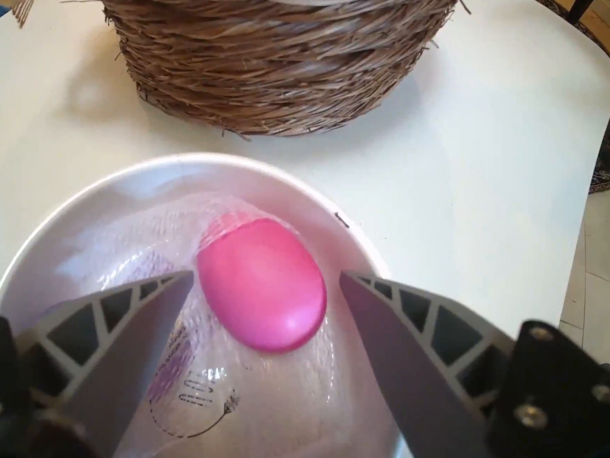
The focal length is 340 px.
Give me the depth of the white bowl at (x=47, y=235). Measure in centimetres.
Its depth is about 12.1 cm.
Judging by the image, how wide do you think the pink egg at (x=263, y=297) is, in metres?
About 0.043 m.
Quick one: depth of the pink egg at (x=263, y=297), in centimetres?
11.7 cm or so.
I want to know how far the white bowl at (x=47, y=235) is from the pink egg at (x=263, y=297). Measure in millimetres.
Approximately 83 mm.
